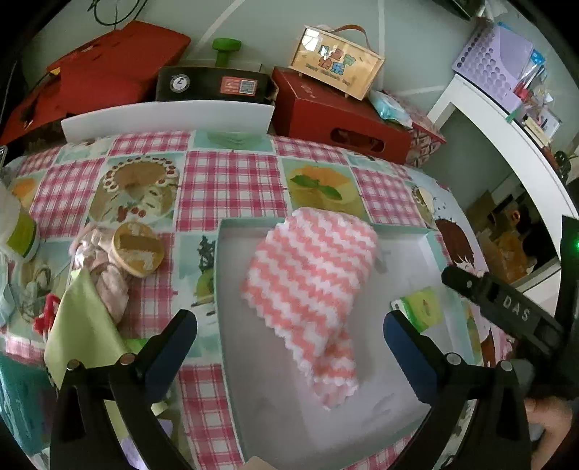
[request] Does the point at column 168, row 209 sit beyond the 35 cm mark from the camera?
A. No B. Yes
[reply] A.
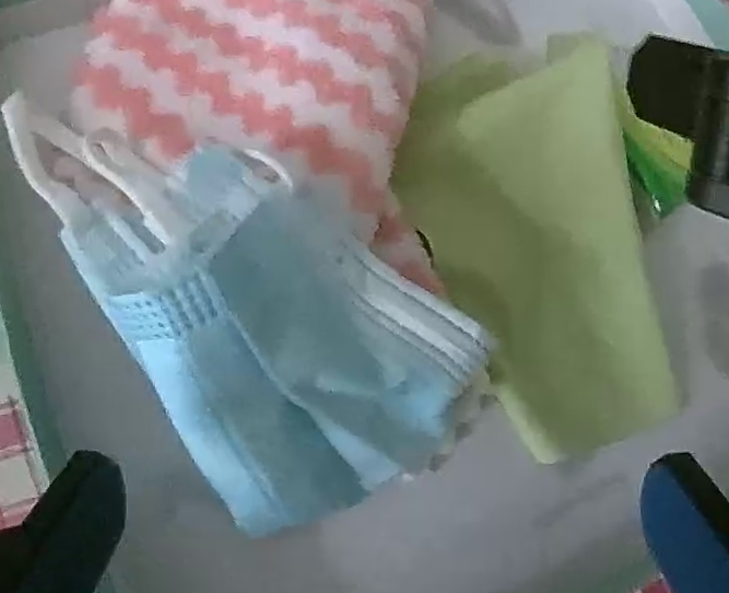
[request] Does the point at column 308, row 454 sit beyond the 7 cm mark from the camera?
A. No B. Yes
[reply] B.
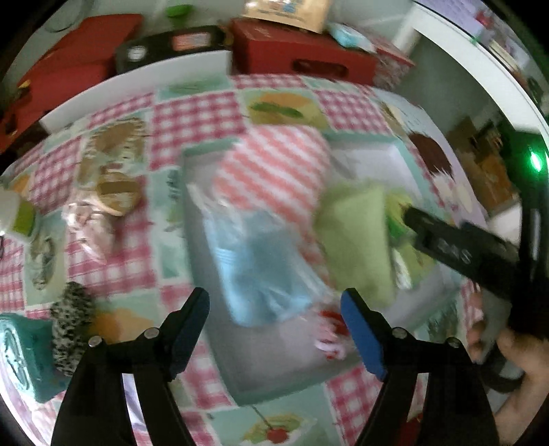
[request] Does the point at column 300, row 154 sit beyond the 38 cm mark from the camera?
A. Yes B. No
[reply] B.
